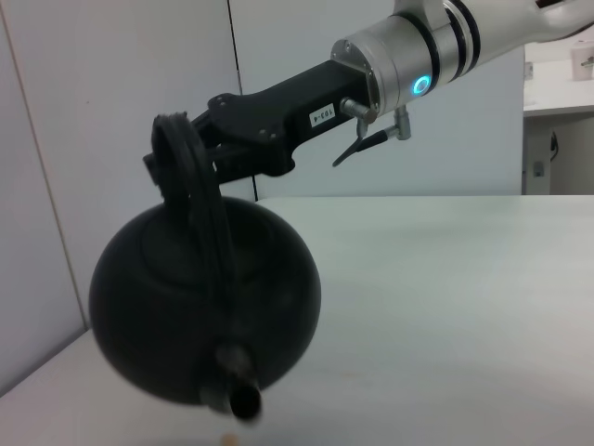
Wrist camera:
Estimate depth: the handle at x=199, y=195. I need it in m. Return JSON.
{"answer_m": 0.277}
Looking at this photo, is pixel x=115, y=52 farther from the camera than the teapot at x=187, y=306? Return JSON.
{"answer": true}
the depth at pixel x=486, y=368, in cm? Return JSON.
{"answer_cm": 42.5}
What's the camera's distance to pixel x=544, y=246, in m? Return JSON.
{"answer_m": 0.614}
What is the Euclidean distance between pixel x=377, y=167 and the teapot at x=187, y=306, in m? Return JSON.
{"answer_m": 0.611}
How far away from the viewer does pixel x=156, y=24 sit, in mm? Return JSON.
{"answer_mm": 688}
